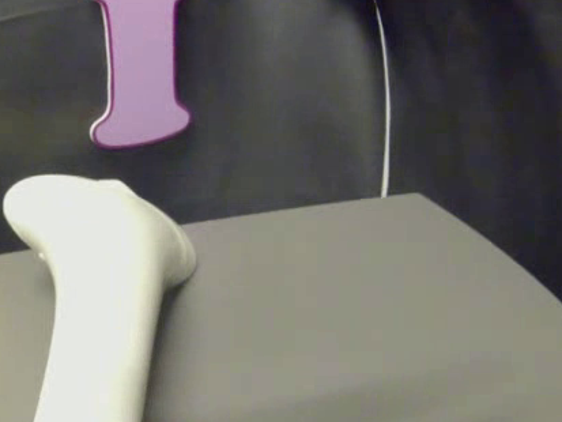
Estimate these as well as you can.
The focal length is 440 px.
Prompt: How long would a straight line from the spot at (117, 134) to the grey table at (383, 357) be in centimeters?
Response: Somewhere around 44.9 centimeters.

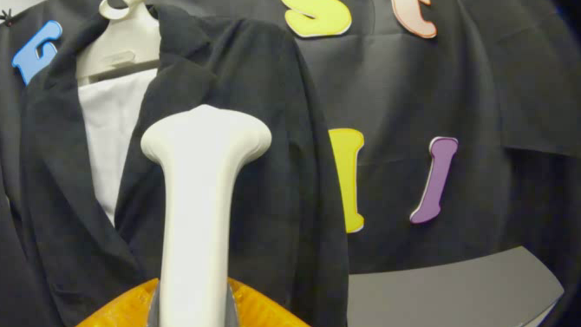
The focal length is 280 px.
Prompt: How long would a straight line from the garment steamer at (197, 218) to the spot at (109, 180) be in centimeters?
Response: Somewhere around 19.6 centimeters.

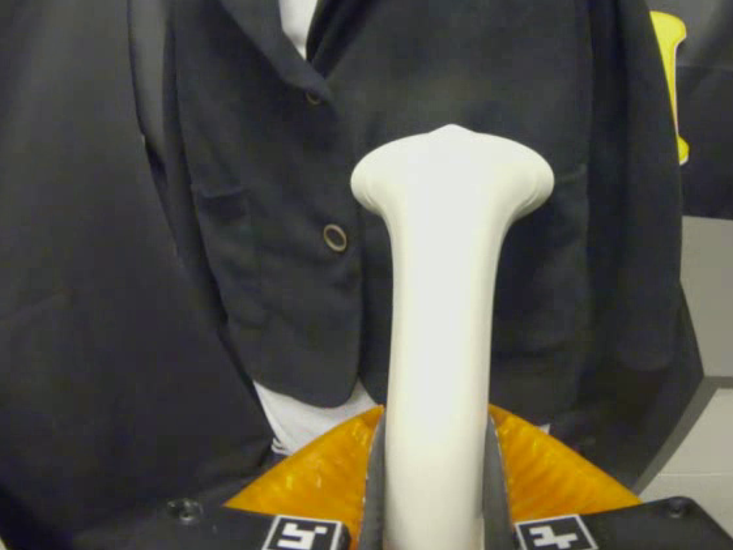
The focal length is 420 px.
Prompt: How long would a straight line from the black jacket at (429, 93) to the white garment steamer at (442, 315) be in centimeters?
Response: Somewhere around 18.1 centimeters.

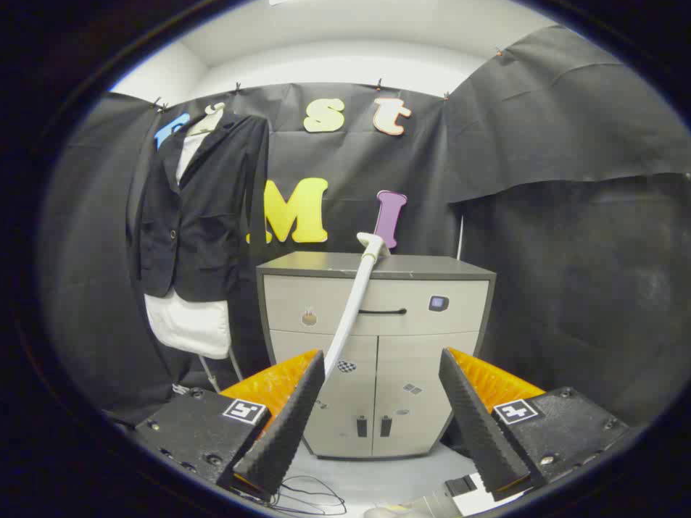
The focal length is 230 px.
Prompt: How long would a straight line from the grey cabinet at (380, 316) to the spot at (296, 214) be in centimeters?
Response: Somewhere around 67.5 centimeters.

